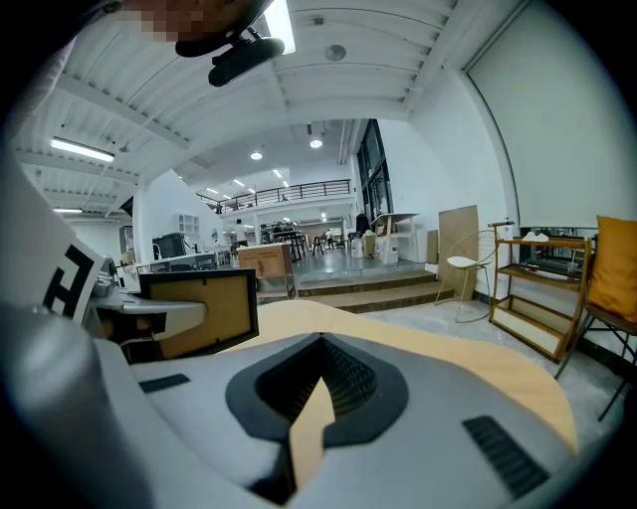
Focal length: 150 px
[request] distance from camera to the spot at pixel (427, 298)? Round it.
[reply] 1.39 metres
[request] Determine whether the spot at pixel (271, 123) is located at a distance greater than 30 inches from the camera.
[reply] yes
